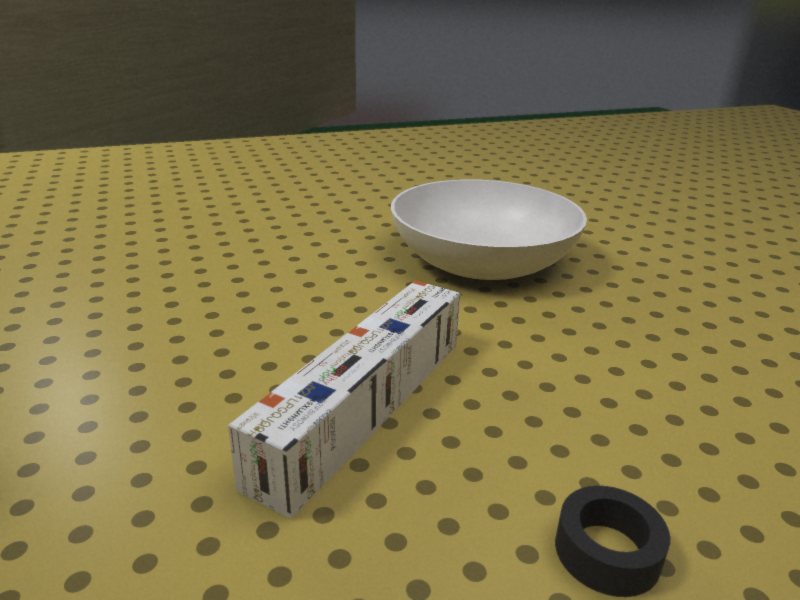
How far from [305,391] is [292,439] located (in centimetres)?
3.9

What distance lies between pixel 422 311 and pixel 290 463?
0.499ft

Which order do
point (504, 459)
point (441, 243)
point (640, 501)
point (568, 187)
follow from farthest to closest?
point (568, 187)
point (441, 243)
point (504, 459)
point (640, 501)

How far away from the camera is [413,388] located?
41.5cm

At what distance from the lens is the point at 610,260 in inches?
24.17

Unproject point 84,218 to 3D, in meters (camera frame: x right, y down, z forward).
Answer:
(-0.337, -0.087, 0.674)

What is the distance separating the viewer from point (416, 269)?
22.99 inches

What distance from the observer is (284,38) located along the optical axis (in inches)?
173.74

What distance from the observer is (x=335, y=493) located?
0.335 metres

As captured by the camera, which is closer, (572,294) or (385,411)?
(385,411)

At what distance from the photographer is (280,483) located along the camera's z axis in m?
0.310

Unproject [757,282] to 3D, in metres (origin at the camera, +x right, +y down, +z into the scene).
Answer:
(0.328, -0.016, 0.579)

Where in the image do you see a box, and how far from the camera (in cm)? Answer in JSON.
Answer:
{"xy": [340, 398], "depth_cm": 33.3}

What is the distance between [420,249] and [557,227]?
15.5 cm

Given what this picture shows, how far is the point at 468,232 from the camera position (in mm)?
646

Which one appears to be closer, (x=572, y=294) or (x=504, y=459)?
(x=504, y=459)

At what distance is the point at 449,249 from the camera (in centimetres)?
51.5

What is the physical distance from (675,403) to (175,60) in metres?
3.773
